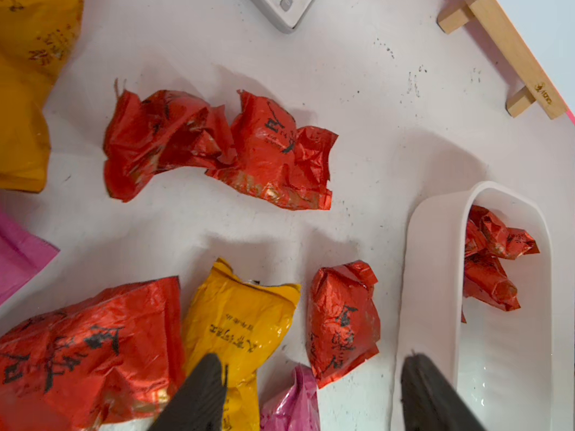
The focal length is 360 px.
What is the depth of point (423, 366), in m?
0.09
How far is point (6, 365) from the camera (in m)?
0.15
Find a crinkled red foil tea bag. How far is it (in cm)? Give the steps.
Position in the image: (88, 365)
Endpoints: (56, 311), (107, 422)
Apparent size = sqrt((107 - 56)**2 + (422 - 311)**2) = 122 px
Real size ~ 5.1 cm
Distance from the camera = focal length * real size / apparent size = 360 * 5.1 / 122 = 15.0 cm
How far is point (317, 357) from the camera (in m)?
0.24
